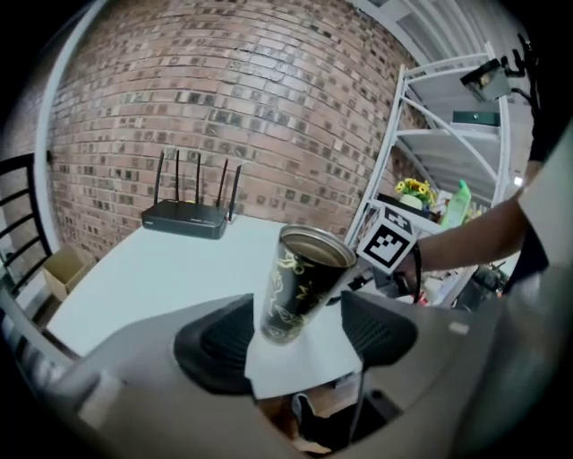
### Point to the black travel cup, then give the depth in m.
column 300, row 281, 0.112 m

